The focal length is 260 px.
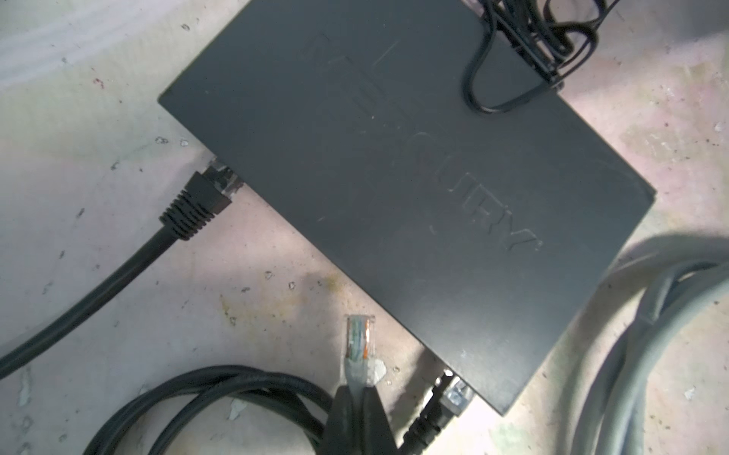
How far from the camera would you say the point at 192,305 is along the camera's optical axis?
10.7 centimetres

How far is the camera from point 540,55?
0.348 ft

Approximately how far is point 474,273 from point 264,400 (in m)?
0.09

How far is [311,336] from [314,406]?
0.088 feet

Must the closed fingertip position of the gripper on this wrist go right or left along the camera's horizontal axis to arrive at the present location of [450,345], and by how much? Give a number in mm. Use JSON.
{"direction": "right", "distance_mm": 36}

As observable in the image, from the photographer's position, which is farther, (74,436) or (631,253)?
(631,253)

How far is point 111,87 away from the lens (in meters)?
0.11

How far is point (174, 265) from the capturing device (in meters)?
0.11

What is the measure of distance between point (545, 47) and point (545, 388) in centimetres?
14.2

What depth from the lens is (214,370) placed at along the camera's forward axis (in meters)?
0.10

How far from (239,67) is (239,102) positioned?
0.042ft

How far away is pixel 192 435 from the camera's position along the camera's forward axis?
0.345ft

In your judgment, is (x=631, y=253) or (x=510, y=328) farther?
(x=631, y=253)

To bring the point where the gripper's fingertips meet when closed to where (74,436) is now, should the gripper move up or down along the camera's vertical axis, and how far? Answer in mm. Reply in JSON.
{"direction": "down", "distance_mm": 20}

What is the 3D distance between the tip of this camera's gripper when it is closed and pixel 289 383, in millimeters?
25

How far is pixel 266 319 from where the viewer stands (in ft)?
0.36

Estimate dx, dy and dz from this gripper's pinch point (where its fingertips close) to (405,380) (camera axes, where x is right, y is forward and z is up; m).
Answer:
(0.023, 0.019, -0.004)

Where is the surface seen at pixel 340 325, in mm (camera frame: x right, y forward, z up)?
(-6, 112, -32)

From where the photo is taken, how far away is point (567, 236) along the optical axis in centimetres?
10.3

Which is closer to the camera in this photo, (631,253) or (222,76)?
(222,76)

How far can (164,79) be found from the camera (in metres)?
0.11

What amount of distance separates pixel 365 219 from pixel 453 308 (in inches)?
1.83

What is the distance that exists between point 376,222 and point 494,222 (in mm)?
47

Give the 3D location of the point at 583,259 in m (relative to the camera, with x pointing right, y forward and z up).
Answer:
(0.092, 0.103, -0.004)

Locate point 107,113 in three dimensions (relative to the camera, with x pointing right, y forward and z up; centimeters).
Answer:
(-10.5, 10.8, 5.4)
